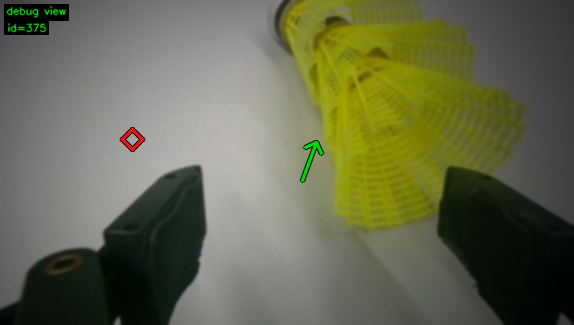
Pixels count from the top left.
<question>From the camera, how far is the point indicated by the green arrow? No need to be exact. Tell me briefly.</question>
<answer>Looks like 15 centimetres.</answer>
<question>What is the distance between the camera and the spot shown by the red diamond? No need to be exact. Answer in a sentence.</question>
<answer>Its depth is about 15 centimetres.</answer>
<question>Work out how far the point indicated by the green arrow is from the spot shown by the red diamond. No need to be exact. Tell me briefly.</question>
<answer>Looks like 8 centimetres.</answer>
